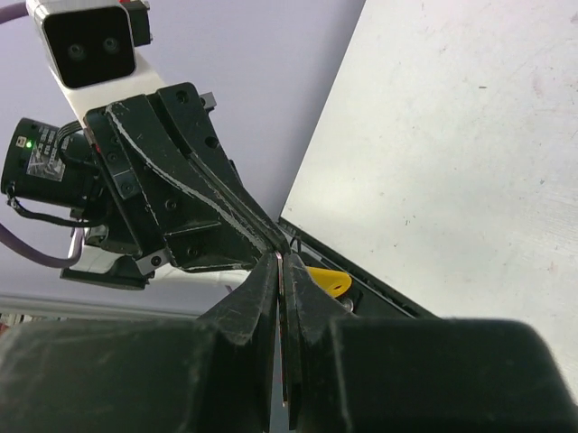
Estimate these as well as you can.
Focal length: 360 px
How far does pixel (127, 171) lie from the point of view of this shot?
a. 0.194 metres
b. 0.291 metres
a
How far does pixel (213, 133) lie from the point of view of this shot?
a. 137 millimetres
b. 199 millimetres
b
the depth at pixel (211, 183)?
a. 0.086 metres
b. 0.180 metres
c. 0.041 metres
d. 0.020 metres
b
